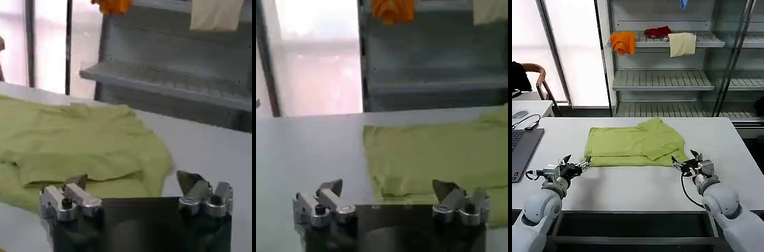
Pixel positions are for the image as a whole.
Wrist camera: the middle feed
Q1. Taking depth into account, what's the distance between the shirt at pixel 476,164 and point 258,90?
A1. 1.75 metres

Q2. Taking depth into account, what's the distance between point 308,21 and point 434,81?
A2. 0.96 metres

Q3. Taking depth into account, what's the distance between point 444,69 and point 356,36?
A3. 0.62 metres

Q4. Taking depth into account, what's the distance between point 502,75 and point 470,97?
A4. 0.29 metres

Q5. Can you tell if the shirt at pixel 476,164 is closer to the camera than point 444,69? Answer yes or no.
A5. yes

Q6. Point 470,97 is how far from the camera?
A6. 1.53 metres

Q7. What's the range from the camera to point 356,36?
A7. 1.52 metres

